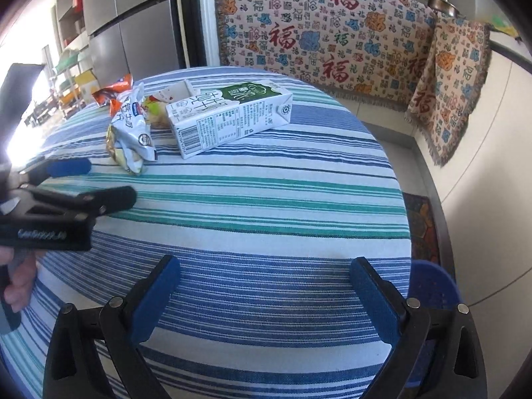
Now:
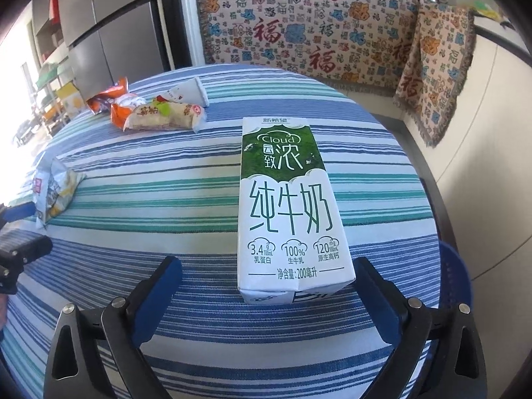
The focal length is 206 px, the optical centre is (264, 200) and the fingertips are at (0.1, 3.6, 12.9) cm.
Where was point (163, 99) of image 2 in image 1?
[154, 99]
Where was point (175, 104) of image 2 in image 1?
[164, 103]
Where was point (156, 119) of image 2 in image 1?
[146, 117]
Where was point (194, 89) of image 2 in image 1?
[183, 90]
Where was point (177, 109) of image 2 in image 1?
[165, 109]
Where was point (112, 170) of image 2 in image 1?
[103, 160]
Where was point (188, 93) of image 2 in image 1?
[177, 94]
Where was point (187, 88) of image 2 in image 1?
[176, 89]
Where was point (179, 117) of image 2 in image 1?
[166, 116]
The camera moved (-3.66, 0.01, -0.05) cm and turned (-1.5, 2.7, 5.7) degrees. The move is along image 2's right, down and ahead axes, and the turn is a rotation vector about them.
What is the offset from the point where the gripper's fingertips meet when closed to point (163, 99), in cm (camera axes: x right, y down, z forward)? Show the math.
In image 1: (154, 99)
Lens distortion: too large to triangulate
Depth by eye ≈ 17.9 cm
Right of the camera ≈ -10.7 cm
Down from the camera ≈ -10.7 cm
From the fingertips = (right, down, depth) − fingertips = (-10.7, -10.7, 17.9) − (0.1, 3.6, 12.9) = (-10.8, -14.3, 5.0) cm
Between the fingers? no
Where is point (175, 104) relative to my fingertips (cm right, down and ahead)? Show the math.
In image 1: (164, 103)
Lens distortion: too large to triangulate
Depth by eye ≈ 17.9 cm
Right of the camera ≈ -9.1 cm
Down from the camera ≈ -9.9 cm
From the fingertips = (right, down, depth) − fingertips = (-9.1, -9.9, 17.9) − (0.1, 3.6, 12.9) = (-9.2, -13.5, 5.0) cm
Between the fingers? no
